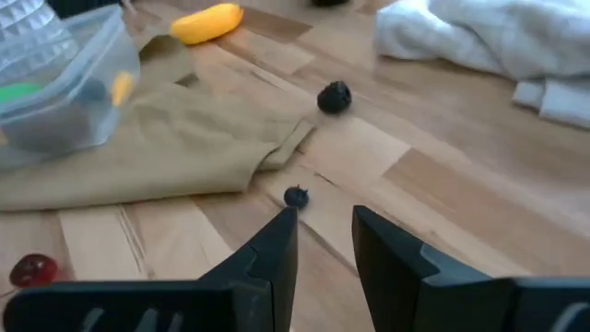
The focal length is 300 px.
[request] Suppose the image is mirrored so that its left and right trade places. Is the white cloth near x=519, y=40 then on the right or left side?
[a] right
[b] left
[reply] b
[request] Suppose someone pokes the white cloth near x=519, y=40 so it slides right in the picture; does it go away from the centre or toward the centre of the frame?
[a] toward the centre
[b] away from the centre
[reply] b
